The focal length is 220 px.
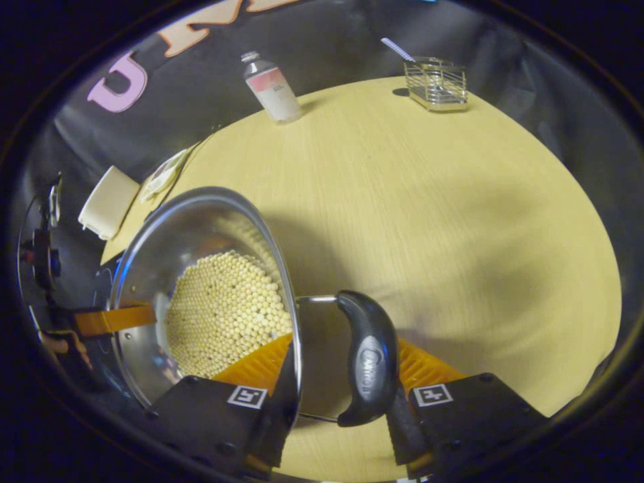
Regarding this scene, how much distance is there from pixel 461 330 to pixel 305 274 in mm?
138

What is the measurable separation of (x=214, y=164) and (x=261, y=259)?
28.5 cm

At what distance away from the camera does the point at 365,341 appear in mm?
92

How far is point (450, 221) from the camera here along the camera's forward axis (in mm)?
163

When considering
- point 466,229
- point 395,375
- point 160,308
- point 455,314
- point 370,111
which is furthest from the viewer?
point 370,111

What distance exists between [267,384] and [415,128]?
328 mm

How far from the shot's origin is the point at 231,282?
20.2cm

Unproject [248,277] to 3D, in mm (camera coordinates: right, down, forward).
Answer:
(-71, 38, 196)

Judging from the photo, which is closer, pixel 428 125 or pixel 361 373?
pixel 361 373

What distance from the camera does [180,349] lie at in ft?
0.585

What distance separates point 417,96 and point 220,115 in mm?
473

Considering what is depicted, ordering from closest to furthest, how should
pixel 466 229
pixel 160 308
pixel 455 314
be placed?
pixel 455 314
pixel 466 229
pixel 160 308

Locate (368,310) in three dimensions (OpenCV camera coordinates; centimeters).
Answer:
(2.3, 4.0, 10.2)

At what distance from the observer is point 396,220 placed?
18.1 centimetres

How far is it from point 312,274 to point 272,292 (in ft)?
0.128

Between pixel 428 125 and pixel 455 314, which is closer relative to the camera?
pixel 455 314

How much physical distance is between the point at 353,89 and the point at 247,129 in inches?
9.78

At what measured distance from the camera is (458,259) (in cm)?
14.7

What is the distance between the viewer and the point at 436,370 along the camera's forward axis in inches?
3.07

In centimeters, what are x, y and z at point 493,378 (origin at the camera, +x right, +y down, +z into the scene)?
(7.3, 6.7, 5.2)

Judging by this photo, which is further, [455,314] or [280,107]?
[280,107]

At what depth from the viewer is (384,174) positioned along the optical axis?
20.9 centimetres

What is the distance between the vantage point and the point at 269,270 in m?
0.188
